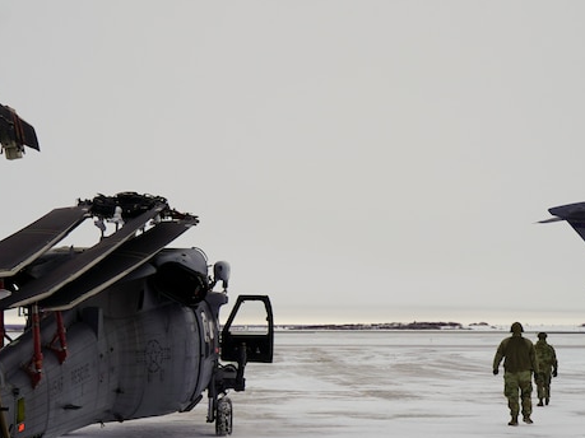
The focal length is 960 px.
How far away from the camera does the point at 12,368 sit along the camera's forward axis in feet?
37.9

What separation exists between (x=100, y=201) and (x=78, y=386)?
8.63ft

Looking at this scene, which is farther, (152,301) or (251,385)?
(251,385)

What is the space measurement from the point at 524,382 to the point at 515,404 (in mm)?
469

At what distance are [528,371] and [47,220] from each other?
1019 cm

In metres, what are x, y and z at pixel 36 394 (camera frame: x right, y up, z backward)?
(-3.08, -2.12, -11.61)

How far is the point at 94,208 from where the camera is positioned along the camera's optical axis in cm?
1345

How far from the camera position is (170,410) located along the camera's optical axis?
15.3 metres

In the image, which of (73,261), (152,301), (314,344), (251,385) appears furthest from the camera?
(314,344)

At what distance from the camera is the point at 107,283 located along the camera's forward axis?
1205cm

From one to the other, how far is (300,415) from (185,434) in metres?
3.52

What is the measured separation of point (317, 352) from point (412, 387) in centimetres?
2910

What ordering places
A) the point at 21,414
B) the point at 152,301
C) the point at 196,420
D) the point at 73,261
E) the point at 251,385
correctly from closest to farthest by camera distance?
the point at 21,414 → the point at 73,261 → the point at 152,301 → the point at 196,420 → the point at 251,385

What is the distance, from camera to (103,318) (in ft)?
45.1

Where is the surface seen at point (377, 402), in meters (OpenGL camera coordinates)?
(2.10, -4.53, -23.23)

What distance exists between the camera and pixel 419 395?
2572 centimetres

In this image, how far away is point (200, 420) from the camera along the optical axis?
67.2ft

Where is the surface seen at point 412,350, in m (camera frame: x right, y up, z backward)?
(7.39, -8.15, -58.50)

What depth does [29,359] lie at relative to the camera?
11.6 m

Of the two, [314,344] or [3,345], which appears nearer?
[3,345]

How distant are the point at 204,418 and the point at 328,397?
190 inches

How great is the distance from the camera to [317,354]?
53553mm

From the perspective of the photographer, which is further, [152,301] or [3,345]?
[152,301]
